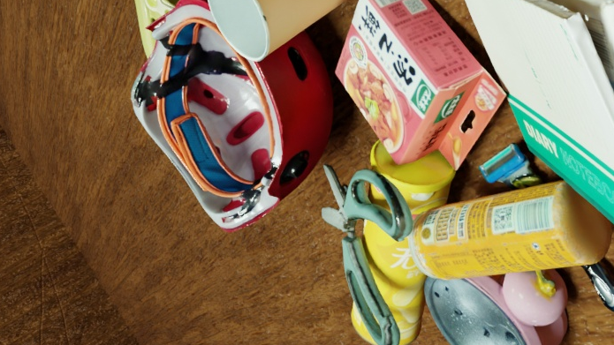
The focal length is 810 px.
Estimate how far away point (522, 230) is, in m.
0.564
